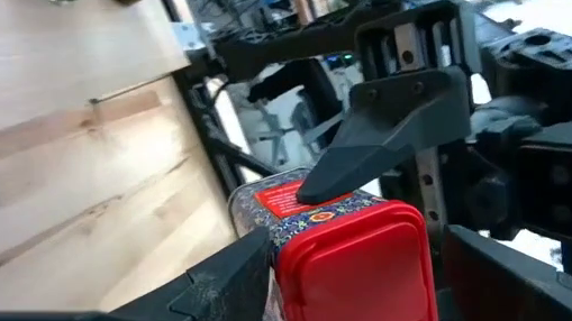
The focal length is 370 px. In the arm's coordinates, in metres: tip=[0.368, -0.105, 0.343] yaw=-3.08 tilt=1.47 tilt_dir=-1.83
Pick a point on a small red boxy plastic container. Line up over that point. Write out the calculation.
Small red boxy plastic container: pixel (352, 317)
Where the gripper would land: (354, 241)
Gap right in the image ≈ 0.013 m
Gap up in the image ≈ -0.017 m
Image right, in the arm's axes = (cos(yaw), sin(yaw)) = (cos(-3.08), sin(-3.08)) = (-0.998, -0.062)
Image up, in the arm's axes = (-sin(yaw), cos(yaw)) = (0.062, -0.998)
Move = gap right * image right + gap up * image up = 0.013 * (-0.998, -0.062) + (-0.017) * (0.062, -0.998) = (-0.014, 0.016) m
Target = tip + move = (0.368, -0.105) + (-0.014, 0.016) = (0.354, -0.089) m
Length of the move = sqrt((-0.014)^2 + 0.016^2) = 0.021 m
Lined up to begin with (within 0.02 m)? 0.021 >= 0.02, so no
